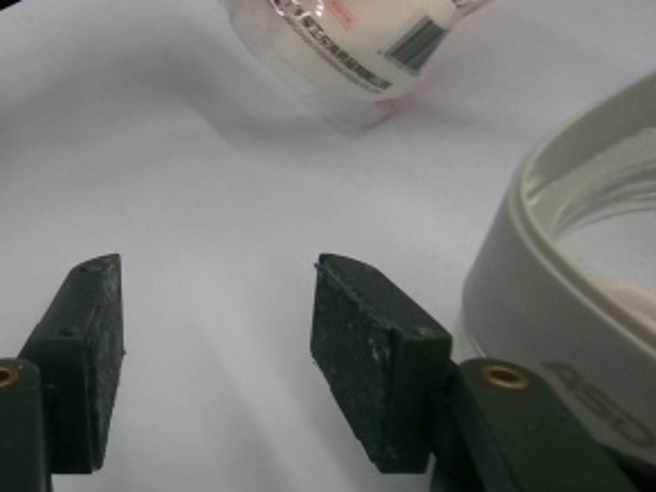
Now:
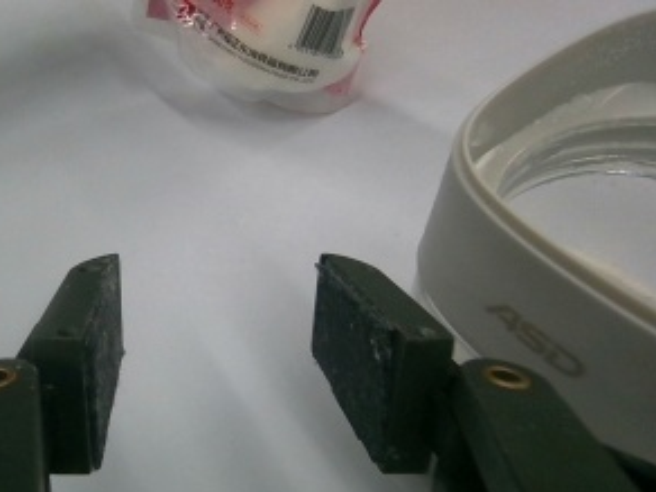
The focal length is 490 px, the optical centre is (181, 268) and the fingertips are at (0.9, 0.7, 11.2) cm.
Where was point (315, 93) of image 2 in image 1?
[372, 104]
